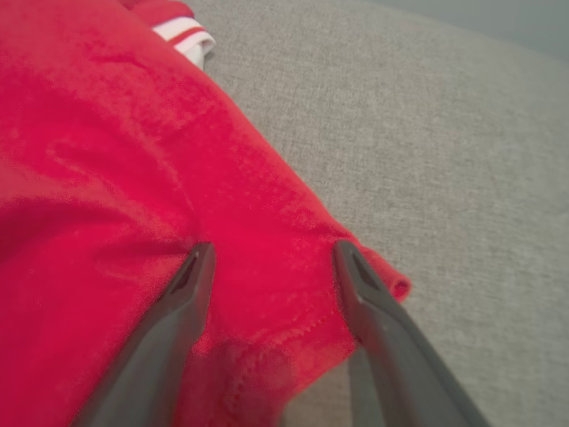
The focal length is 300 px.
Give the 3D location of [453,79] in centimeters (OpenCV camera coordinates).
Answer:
(7.5, -6.0, 13.7)

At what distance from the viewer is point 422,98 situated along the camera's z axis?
125mm

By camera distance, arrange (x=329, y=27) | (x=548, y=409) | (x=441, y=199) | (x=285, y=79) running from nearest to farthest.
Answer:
(x=548, y=409), (x=441, y=199), (x=285, y=79), (x=329, y=27)

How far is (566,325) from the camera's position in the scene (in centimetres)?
8.3

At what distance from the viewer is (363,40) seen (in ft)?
0.469

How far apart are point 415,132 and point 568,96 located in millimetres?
101

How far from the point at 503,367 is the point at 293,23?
15.4 cm

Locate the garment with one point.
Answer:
[70,147]

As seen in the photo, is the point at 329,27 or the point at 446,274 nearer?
the point at 446,274

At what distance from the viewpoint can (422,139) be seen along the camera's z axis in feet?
0.372

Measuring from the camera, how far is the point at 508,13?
0.435m

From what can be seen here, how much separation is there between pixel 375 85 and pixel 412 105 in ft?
0.055

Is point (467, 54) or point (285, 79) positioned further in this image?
point (467, 54)

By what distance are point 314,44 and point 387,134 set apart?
0.185ft

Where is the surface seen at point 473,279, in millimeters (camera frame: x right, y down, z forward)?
(55, 19, 87)

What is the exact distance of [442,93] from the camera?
129mm

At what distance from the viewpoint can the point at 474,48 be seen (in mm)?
157

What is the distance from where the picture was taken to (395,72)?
5.21 inches
